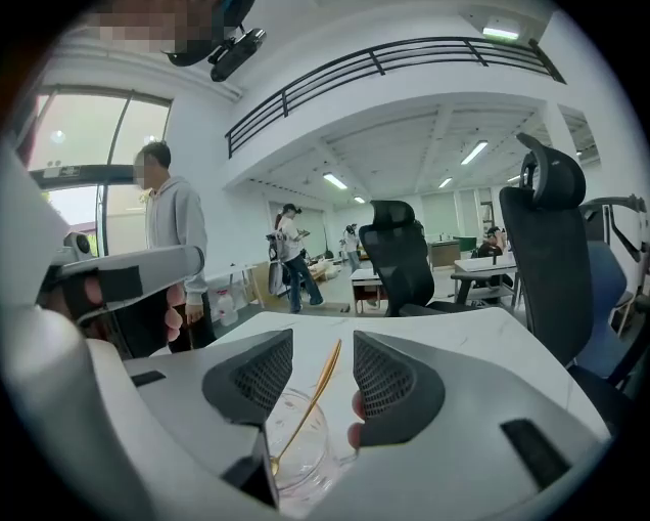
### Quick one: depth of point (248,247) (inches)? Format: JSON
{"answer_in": 117.7}

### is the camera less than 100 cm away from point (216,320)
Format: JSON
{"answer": false}

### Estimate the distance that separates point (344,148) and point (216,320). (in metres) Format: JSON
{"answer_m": 3.597}

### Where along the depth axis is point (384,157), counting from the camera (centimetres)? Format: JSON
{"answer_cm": 269.2}

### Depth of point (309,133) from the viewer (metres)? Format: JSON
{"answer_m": 1.576}

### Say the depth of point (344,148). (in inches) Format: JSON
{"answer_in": 92.7}

